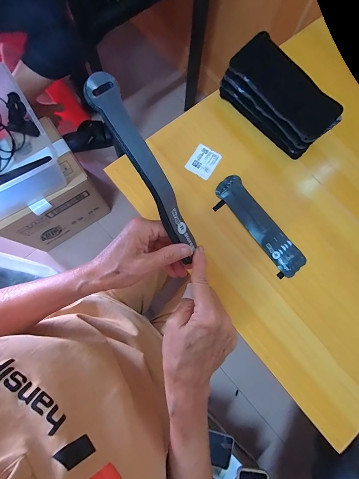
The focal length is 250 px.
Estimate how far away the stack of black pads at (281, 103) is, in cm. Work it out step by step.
Opposite edges: (234, 55), (319, 138)
True span ≈ 21.3 cm
Apparent span = √((319 − 234)² + (138 − 55)²) = 119 px
Distance = focal length × true span ÷ apparent span = 250 × 21.3 ÷ 119 = 44.7 cm
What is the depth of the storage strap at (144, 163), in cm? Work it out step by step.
Opposite edges: (93, 72), (180, 243)
True span ≈ 19.5 cm
Apparent span = √((180 − 93)² + (243 − 72)²) = 192 px
Distance = focal length × true span ÷ apparent span = 250 × 19.5 ÷ 192 = 25.4 cm
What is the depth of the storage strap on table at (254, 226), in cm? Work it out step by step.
Opposite edges: (219, 183), (294, 275)
True span ≈ 20.8 cm
Apparent span = √((294 − 219)² + (275 − 183)²) = 119 px
Distance = focal length × true span ÷ apparent span = 250 × 20.8 ÷ 119 = 43.7 cm
